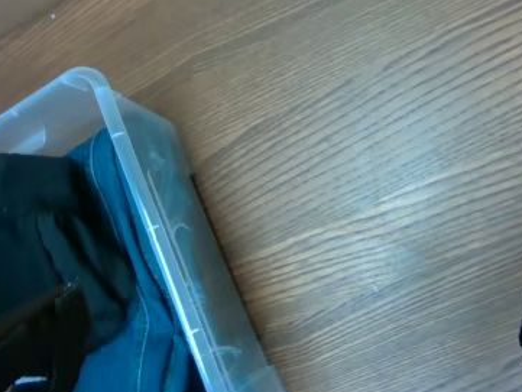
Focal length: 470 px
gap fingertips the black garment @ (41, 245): 0.38 m
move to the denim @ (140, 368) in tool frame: left 0.14 m, then down 0.28 m, then forward 0.21 m
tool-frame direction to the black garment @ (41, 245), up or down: down
